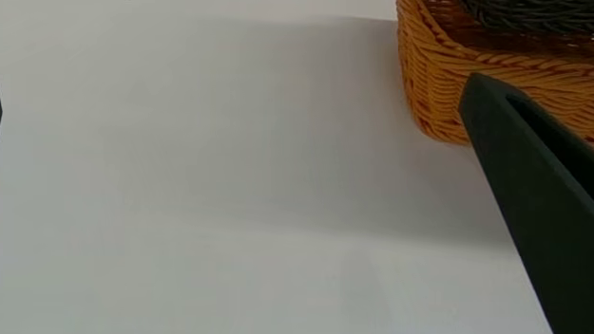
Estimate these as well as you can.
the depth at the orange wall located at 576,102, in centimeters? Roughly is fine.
37 centimeters.
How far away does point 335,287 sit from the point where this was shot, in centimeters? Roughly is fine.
33 centimeters.
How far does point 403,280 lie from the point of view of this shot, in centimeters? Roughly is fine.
34 centimeters.
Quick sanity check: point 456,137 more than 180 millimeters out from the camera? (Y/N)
Y.
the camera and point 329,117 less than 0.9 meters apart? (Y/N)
Y.
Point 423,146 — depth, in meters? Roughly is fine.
0.42 meters.
